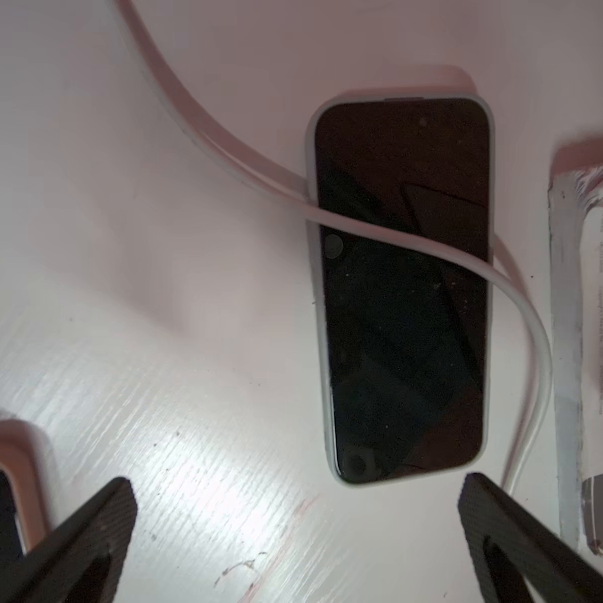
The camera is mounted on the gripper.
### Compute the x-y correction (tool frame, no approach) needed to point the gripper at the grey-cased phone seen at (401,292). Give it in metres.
0.042 metres to the right, then 0.028 metres up

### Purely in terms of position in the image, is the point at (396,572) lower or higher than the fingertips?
lower

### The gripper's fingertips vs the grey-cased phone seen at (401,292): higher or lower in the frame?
lower

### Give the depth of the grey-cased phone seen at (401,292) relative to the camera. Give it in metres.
0.139 metres

